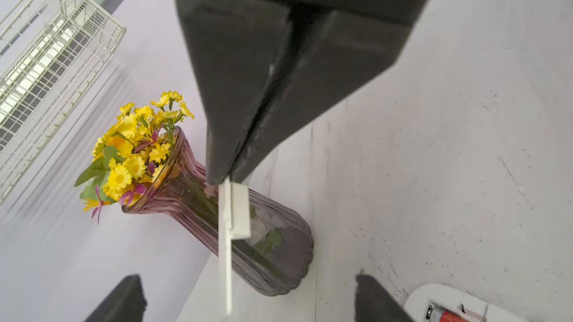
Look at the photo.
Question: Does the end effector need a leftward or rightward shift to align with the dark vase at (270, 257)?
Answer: Right

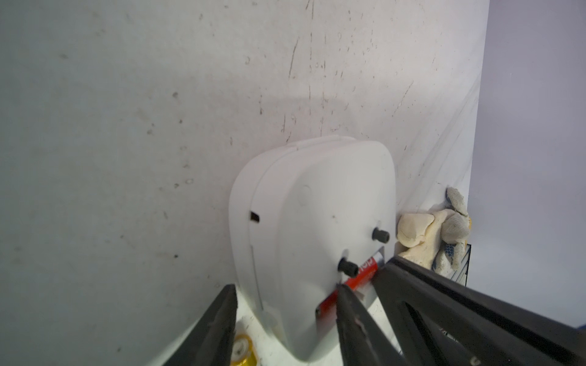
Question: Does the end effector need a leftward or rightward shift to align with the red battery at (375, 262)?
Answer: Right

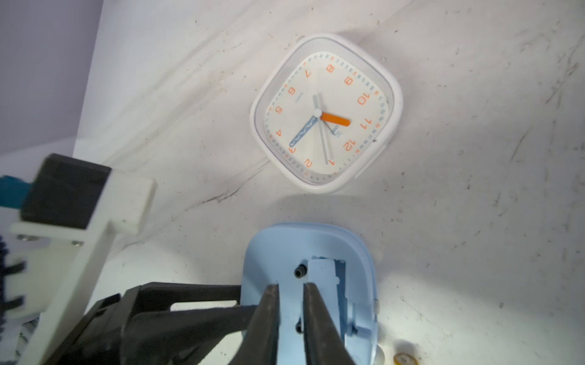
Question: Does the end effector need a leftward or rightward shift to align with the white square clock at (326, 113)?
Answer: Right

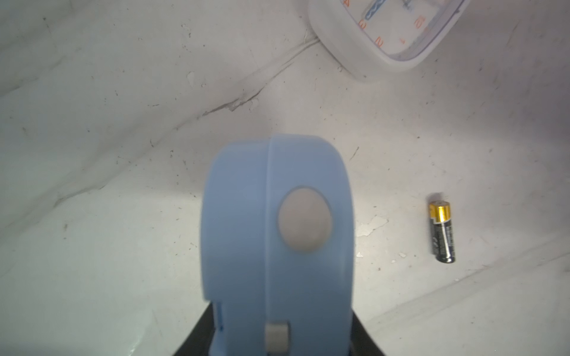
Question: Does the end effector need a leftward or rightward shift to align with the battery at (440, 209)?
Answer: Right

